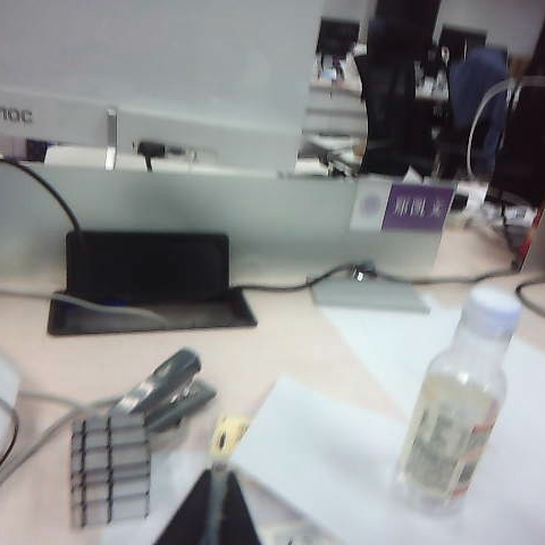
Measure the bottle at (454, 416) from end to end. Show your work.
Physical size ≈ 20.4 cm
Edge pixels: (423, 509), (497, 289)
Apparent size = √((497 - 423)² + (509 - 289)²) = 232 px
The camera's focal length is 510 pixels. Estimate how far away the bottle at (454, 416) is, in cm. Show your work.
Depth = focal length × physical size / apparent size = 510 × 20.4 / 232 = 44.8 cm
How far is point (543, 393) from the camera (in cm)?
65.1
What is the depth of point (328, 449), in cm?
49.9
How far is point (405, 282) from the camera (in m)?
0.88
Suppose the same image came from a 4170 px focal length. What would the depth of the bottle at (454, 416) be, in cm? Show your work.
Depth = focal length × physical size / apparent size = 4170 × 20.4 / 232 = 366.7 cm
